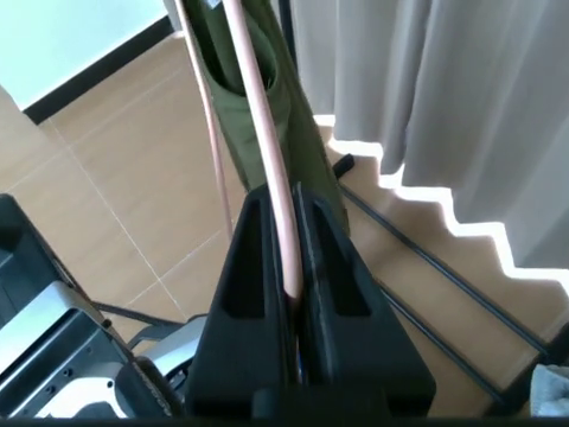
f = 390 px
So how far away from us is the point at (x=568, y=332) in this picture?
about 94.6 cm
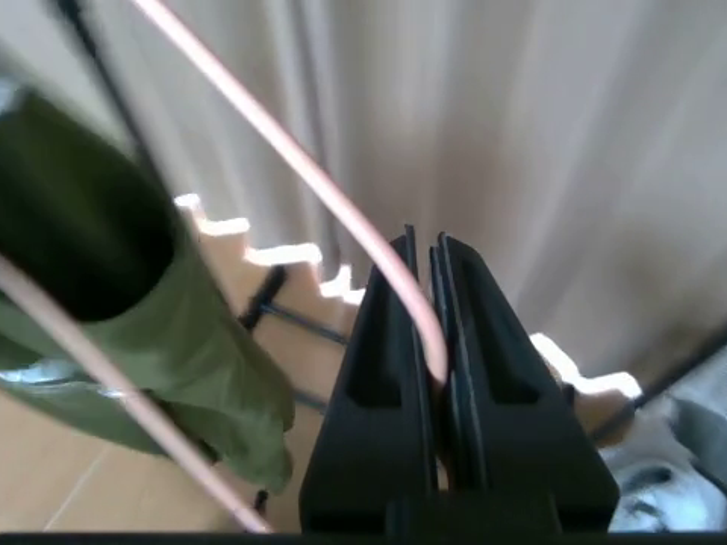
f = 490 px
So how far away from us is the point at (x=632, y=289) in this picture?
about 77.2 cm
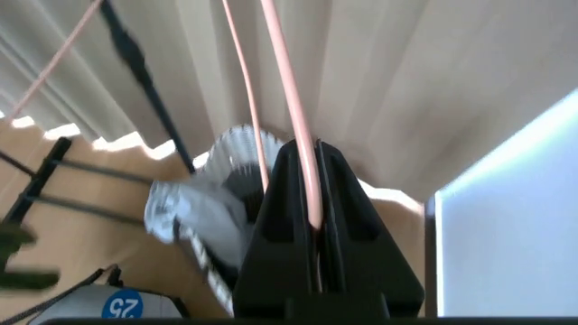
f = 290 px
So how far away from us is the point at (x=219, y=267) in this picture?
about 66.5 cm
